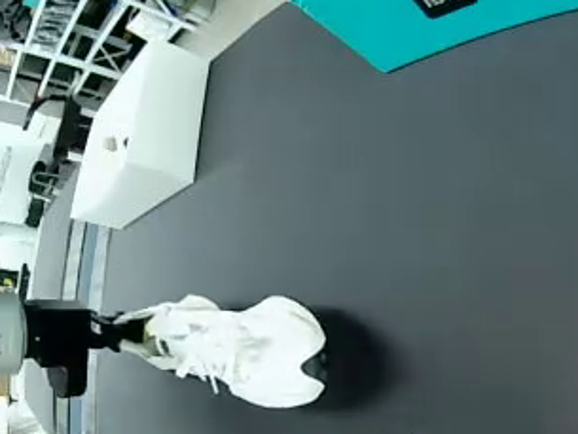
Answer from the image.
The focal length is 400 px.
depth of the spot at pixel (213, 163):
689mm
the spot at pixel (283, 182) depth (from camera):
534mm
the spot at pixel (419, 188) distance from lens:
378mm
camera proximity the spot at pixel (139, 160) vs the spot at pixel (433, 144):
the spot at pixel (433, 144)
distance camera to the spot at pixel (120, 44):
4023mm
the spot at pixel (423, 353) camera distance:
324mm
